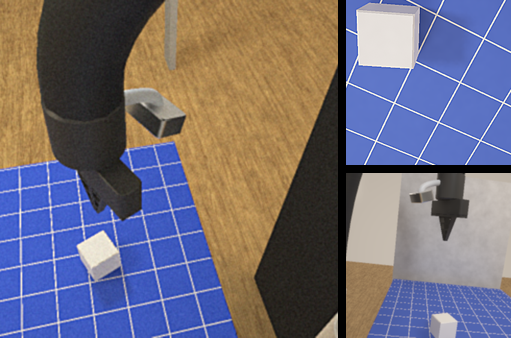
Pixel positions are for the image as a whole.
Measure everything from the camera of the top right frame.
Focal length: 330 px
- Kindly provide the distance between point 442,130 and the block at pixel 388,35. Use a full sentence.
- The Euclidean distance from point 442,130 to the block at pixel 388,35 measures 13.6 centimetres.
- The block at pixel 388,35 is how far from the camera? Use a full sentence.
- The block at pixel 388,35 has a depth from the camera of 28.4 centimetres.
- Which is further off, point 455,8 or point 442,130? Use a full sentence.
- Of point 455,8 and point 442,130, the more distant from the viewpoint is point 442,130.
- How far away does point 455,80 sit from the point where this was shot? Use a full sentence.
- Point 455,80 appears at a camera distance of 34.6 centimetres.
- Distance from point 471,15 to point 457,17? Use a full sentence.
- The distance from point 457,17 to point 471,15 is 1.3 centimetres.
